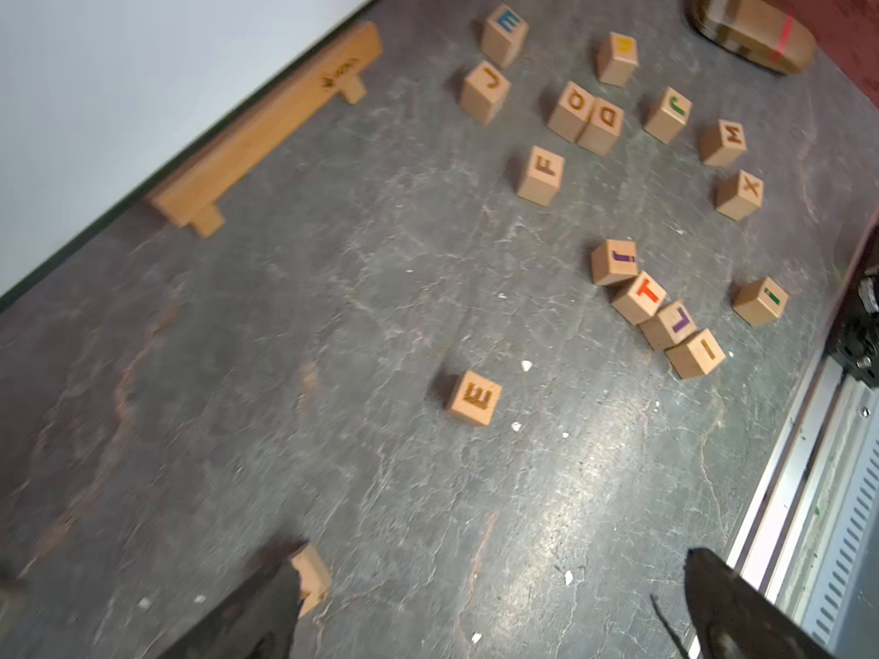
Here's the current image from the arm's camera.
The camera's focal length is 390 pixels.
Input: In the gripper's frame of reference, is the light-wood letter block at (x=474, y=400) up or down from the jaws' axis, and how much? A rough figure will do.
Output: Go 3 inches down.
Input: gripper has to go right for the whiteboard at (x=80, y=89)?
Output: no
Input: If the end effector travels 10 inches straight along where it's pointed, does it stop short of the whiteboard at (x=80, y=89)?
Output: no
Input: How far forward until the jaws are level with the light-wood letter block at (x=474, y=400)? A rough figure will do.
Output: 7 inches more.
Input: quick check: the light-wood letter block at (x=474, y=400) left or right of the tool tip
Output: The light-wood letter block at (x=474, y=400)? left.
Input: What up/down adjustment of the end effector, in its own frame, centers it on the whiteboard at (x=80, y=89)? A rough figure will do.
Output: The gripper should go 4 inches up.
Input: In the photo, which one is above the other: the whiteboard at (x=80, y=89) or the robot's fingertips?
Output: The whiteboard at (x=80, y=89) appears above the robot's fingertips in the photo.
